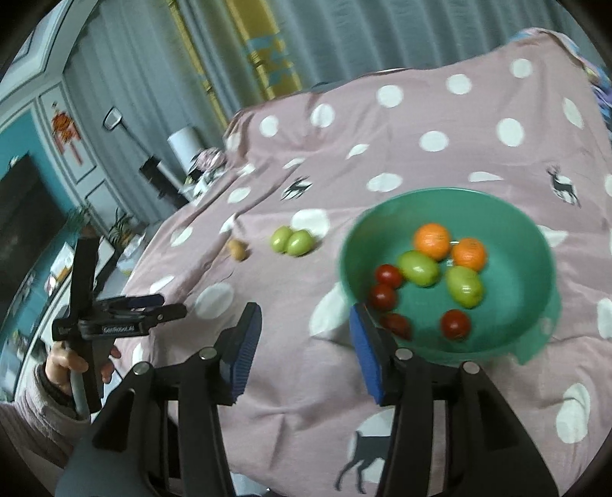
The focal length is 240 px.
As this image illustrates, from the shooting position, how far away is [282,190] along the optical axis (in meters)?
0.54

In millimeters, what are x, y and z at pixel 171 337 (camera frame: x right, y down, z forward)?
(-208, 135, 298)

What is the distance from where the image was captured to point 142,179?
5.664 feet

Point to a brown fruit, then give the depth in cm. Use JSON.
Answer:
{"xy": [238, 249], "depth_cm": 39.0}

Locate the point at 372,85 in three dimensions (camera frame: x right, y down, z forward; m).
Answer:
(0.178, -0.453, 0.512)

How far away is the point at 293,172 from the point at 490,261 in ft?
1.71

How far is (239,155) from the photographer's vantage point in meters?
0.74

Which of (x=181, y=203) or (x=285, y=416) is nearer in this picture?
(x=285, y=416)

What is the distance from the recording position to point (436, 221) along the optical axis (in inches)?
10.08

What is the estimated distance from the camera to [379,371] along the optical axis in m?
0.07

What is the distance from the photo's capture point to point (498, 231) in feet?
0.65

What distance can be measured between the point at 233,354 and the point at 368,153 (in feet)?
1.81

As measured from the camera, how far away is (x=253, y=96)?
101.3 centimetres

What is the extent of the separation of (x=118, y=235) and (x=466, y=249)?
8.847 feet

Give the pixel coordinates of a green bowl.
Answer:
(535, 229)

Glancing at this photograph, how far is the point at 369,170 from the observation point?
47.5 cm

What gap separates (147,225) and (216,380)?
277.3cm

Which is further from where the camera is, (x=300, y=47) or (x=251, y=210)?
(x=300, y=47)
